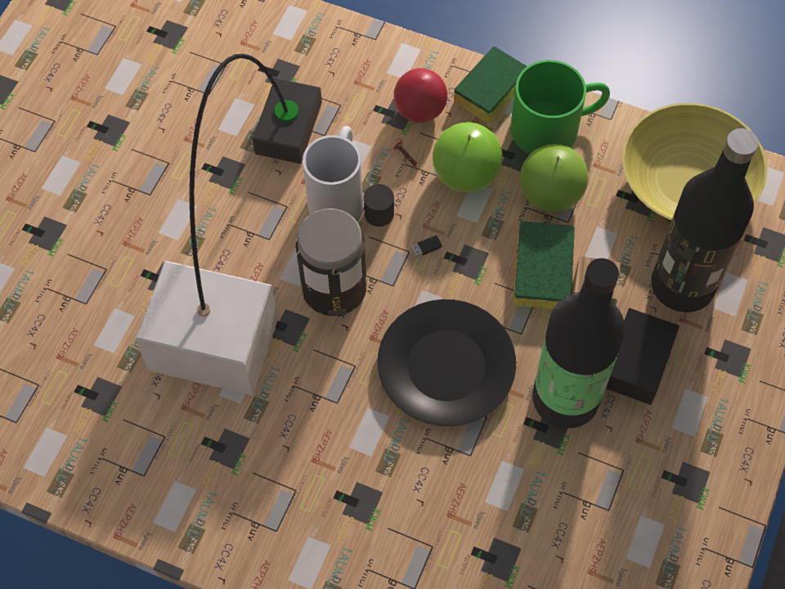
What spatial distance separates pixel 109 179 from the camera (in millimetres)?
1627

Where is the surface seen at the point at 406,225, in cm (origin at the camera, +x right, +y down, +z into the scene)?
(1.7, -8.3, 159.6)

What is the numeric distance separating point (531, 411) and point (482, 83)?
43.0 cm

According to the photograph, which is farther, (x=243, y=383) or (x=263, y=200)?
(x=263, y=200)

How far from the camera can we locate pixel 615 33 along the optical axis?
260.0 centimetres

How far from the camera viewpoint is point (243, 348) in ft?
4.679

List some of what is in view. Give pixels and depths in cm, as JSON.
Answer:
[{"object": "ball", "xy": [420, 95], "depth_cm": 160.7}, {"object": "mug", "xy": [551, 98], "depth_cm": 166.4}]

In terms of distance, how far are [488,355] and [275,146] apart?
367mm

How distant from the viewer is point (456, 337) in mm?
1525

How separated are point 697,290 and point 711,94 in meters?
1.140

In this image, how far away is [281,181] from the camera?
1.625m

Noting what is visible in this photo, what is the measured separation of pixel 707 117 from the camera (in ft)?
5.331

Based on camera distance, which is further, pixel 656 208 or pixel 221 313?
pixel 656 208

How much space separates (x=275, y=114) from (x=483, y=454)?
49.1 cm

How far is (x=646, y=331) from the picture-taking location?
1.491 metres

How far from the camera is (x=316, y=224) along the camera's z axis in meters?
1.450

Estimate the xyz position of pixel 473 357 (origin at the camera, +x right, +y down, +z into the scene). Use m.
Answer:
(0.092, 0.072, 1.513)

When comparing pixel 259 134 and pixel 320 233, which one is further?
pixel 259 134
